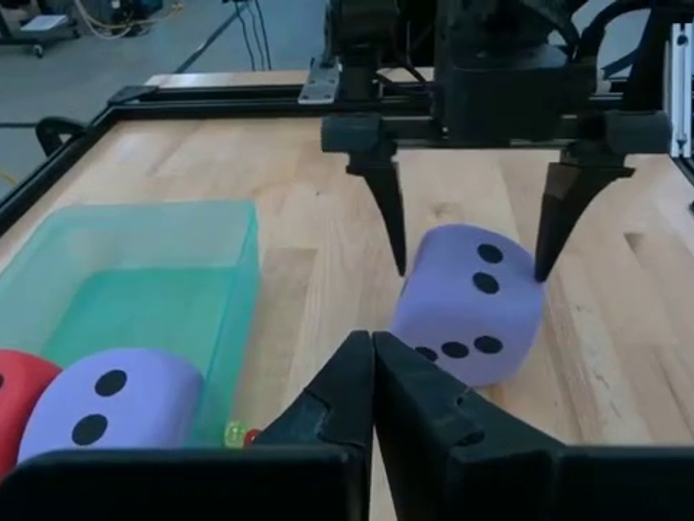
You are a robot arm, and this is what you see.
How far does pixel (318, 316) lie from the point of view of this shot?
about 0.38 m
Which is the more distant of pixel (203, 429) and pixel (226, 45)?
pixel (226, 45)
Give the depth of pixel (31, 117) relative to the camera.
about 2.84 m
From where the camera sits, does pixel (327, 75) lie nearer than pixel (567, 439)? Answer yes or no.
no
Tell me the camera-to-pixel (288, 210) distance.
about 0.49 m
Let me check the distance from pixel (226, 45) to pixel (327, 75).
about 3.37 m
